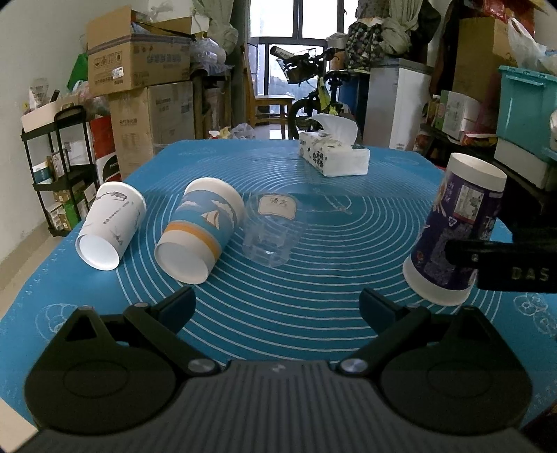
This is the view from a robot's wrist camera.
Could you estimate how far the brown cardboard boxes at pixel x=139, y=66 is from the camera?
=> around 69.5 cm
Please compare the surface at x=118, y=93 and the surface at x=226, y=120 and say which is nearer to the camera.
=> the surface at x=118, y=93
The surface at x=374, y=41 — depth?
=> around 151.7 cm
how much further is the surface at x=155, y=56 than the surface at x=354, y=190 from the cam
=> around 37.6 cm
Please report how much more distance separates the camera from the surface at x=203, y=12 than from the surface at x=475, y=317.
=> around 128.8 cm
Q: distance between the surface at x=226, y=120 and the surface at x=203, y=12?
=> around 90.6 cm
